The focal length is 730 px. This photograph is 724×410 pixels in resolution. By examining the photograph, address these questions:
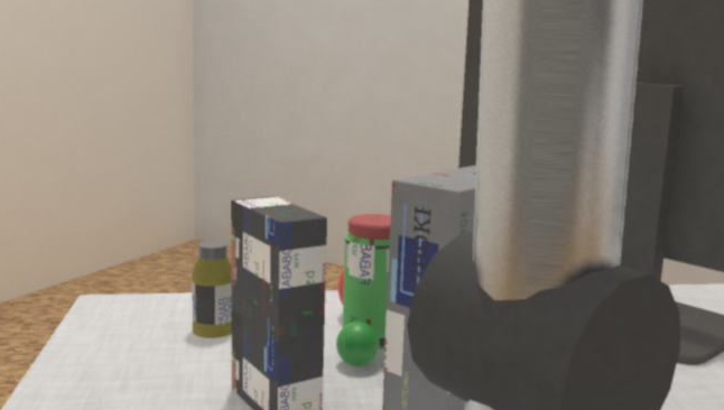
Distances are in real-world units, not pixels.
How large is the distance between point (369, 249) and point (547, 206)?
1.480ft

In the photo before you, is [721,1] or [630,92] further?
[721,1]

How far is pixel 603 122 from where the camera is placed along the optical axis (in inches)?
11.20

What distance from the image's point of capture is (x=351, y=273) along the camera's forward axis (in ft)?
2.464

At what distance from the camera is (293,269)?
1.862ft

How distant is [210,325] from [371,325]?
0.564 ft

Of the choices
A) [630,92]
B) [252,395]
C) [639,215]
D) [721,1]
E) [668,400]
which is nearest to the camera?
[630,92]

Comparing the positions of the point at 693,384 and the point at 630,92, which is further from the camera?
the point at 693,384

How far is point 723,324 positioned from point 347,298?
442 millimetres

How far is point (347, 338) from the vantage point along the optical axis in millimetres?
704

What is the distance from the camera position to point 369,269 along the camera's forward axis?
2.426ft

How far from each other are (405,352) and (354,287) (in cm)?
19.5

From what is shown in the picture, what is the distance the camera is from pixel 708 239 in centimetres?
79.2

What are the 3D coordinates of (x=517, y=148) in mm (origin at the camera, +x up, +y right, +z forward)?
(23, 62, 292)

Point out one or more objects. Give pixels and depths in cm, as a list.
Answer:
- ball (358,344): 70.1 cm
- box (278,310): 56.8 cm
- bottle (211,291): 76.9 cm

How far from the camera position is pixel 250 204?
0.613m

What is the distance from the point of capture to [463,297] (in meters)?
0.323

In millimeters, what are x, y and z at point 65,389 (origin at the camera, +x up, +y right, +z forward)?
(-164, -263, 655)
